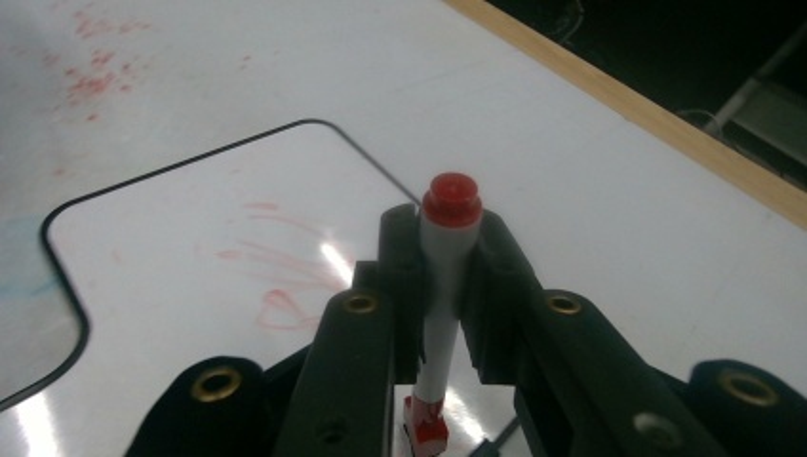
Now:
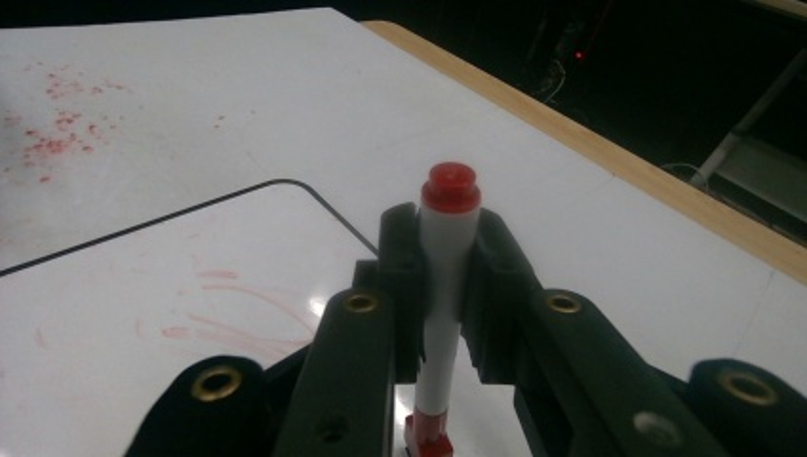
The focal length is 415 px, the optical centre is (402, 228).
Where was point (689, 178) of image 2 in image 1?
[704, 125]
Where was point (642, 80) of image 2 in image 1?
[664, 20]
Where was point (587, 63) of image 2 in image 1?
[607, 1]
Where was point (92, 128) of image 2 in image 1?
[126, 67]
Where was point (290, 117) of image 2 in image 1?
[312, 57]
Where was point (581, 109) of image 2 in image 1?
[597, 51]
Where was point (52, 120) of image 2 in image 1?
[88, 60]
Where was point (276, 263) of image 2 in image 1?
[312, 197]
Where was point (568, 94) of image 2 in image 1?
[585, 33]
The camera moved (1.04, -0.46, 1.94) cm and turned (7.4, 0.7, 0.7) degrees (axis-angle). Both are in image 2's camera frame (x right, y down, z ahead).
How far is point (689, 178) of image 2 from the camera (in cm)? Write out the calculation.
In image 1: (704, 125)
Lens distortion: small
Corrected for the turn = (704, 125) rotated by (-7.4, -0.7, -0.7) degrees = (688, 178)
Parallax in x = 688 - 689 = -1 px, too small to triangulate
Depth by eye ~ 143.4 cm
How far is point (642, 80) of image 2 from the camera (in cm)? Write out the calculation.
In image 1: (664, 20)
Lens distortion: small
Corrected for the turn = (664, 20) rotated by (-7.4, -0.7, -0.7) degrees = (641, 82)
Parallax in y = 82 - 80 = 2 px, too small to triangulate
Depth by eye ~ 152.2 cm
